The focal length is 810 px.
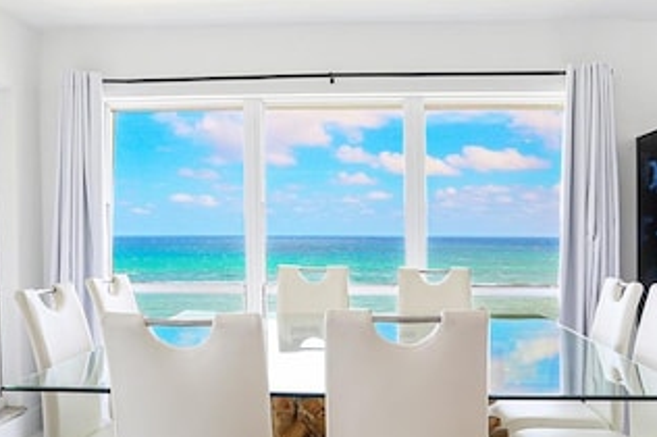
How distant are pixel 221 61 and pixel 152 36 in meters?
0.43

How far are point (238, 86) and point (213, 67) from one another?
193 millimetres

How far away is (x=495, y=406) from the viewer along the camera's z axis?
3.20 metres

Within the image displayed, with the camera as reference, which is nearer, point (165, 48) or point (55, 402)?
point (55, 402)

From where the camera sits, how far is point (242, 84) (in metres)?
4.81

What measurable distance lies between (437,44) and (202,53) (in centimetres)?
137

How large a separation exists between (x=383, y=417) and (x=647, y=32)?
358cm

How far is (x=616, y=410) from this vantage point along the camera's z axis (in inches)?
127

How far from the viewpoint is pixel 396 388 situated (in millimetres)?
1978

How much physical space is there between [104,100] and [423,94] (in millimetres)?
1865

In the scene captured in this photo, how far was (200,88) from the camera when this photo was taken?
15.9 feet

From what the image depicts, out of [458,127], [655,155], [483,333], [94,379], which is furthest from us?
[458,127]

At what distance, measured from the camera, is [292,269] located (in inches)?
167

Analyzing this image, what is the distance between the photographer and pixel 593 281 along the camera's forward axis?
4.47 meters

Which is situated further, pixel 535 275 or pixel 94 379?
pixel 535 275

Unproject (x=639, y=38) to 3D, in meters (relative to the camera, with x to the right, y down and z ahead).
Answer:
(1.78, -1.02, 4.73)

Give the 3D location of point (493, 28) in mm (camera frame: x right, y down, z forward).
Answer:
(950, -1082, 4761)

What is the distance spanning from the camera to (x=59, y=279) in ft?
15.3

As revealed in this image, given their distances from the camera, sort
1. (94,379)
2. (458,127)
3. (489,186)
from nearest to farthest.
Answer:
(94,379) → (489,186) → (458,127)

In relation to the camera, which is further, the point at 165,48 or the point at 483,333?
the point at 165,48

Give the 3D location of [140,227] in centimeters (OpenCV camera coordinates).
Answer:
(-276, 15, 1201)

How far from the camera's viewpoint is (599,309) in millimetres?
3545

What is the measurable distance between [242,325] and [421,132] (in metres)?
3.04
